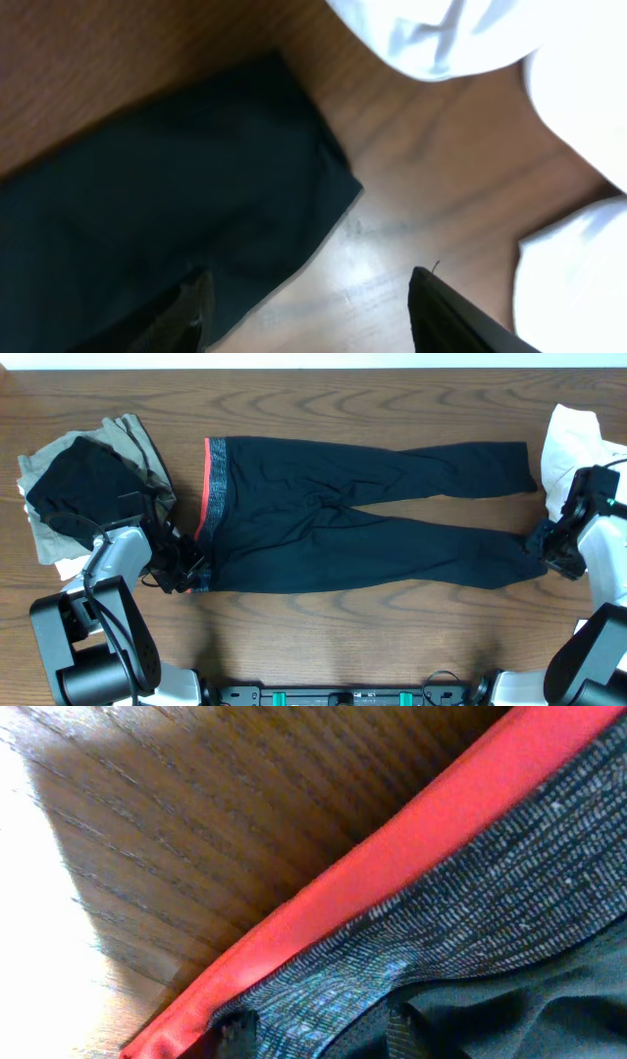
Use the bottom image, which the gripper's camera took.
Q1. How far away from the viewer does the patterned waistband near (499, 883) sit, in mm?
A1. 77 millimeters

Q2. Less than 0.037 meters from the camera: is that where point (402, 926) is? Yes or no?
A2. no

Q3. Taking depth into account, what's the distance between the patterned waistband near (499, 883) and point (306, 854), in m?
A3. 0.042 meters

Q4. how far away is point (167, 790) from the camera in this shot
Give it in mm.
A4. 62 millimeters

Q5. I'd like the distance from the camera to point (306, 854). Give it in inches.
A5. 3.0 inches

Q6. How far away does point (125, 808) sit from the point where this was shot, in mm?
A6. 62 millimeters

